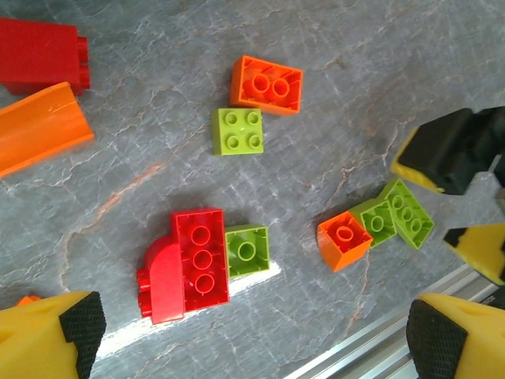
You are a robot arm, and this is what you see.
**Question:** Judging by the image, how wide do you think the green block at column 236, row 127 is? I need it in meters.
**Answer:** Looks like 0.034 m.

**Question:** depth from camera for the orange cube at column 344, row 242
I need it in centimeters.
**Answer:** It's about 26.9 cm away.

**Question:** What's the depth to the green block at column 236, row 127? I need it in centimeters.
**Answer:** It's about 23.6 cm away.

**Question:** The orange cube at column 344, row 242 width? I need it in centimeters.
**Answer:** About 4.0 cm, judging by the image.

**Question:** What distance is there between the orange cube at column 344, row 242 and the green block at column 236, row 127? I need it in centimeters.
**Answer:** Straight line: 12.3 cm.

